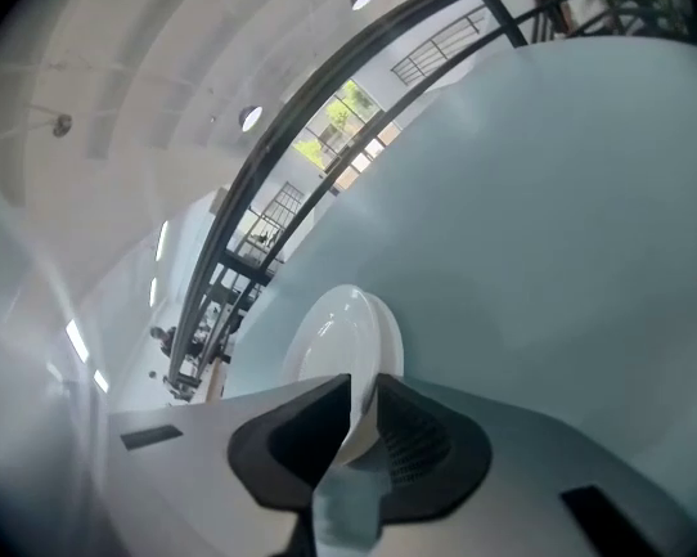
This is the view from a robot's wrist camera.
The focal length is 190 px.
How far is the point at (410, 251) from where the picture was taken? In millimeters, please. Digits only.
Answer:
191
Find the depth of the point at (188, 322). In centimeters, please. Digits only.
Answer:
88.1
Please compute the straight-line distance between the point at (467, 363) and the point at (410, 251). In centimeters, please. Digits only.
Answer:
12.1
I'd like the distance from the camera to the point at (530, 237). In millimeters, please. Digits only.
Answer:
102
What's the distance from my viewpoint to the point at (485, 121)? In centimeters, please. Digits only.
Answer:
19.3
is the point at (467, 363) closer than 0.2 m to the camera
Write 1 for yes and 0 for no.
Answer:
1
